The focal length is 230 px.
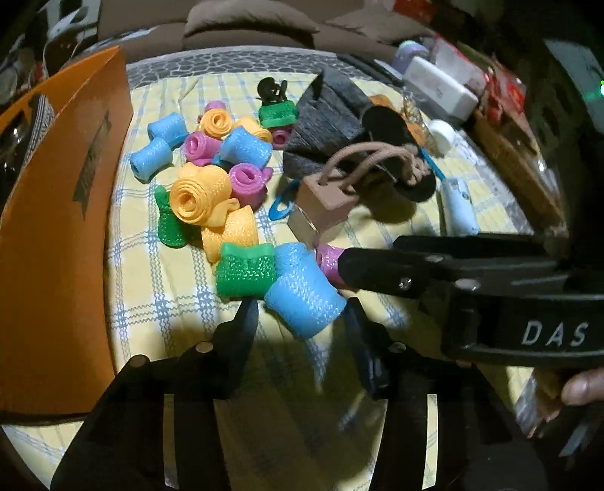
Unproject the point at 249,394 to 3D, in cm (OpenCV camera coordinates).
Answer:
(-2.5, 7.4, 9.6)

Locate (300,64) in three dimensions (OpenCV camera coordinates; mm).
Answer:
(0, -343, 351)

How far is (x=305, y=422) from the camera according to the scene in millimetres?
94

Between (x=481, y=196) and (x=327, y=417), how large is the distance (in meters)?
0.324

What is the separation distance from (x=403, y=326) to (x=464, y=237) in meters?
0.068

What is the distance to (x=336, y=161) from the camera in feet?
0.358

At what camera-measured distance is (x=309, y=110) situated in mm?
119

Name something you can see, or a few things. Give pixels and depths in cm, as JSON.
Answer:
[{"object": "blue roller", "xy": [304, 293], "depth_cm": 10.6}, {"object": "yellow checked cloth", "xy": [159, 302], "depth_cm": 10.7}, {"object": "green roller", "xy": [245, 274], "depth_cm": 10.7}]

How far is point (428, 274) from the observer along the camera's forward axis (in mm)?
71

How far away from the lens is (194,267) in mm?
122

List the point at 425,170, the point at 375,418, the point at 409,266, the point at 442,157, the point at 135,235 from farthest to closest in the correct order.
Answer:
the point at 442,157
the point at 425,170
the point at 135,235
the point at 375,418
the point at 409,266

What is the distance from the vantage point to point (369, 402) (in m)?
0.105

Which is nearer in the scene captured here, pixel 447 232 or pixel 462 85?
pixel 447 232

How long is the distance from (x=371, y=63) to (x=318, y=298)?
0.606 meters

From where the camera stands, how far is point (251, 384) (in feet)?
0.324

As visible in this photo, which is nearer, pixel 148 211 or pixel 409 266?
pixel 409 266

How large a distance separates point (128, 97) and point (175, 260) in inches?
8.05

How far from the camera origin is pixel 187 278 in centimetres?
11.8
